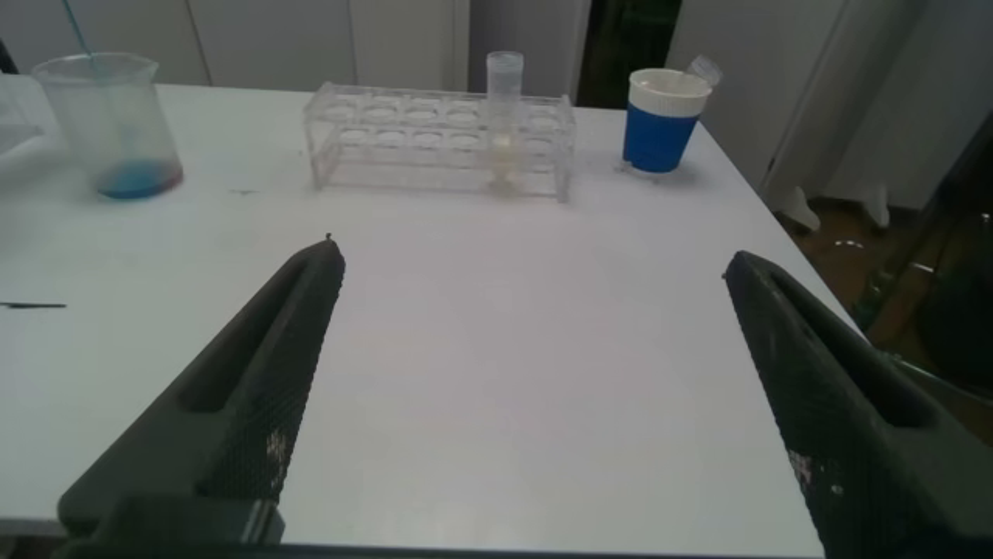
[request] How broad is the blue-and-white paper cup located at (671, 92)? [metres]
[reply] roughly 0.063 m
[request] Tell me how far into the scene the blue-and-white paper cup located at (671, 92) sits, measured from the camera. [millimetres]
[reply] roughly 497 mm
